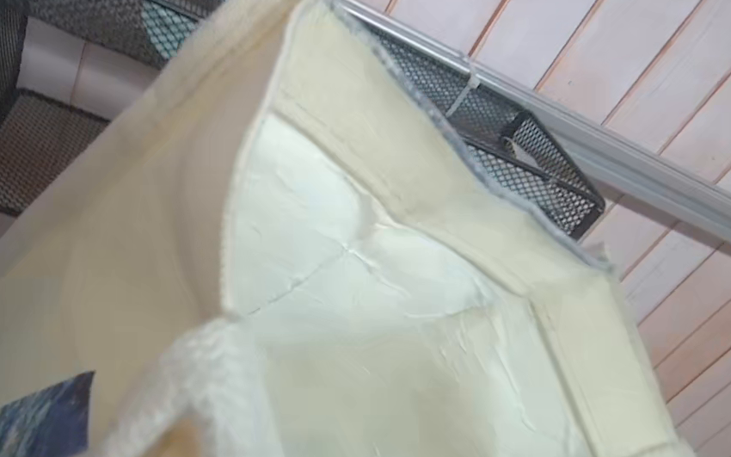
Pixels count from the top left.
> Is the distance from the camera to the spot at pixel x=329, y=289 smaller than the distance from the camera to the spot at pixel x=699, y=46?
Yes
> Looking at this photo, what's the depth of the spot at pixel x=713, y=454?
Its depth is about 0.843m.
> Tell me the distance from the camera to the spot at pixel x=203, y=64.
About 0.130m.
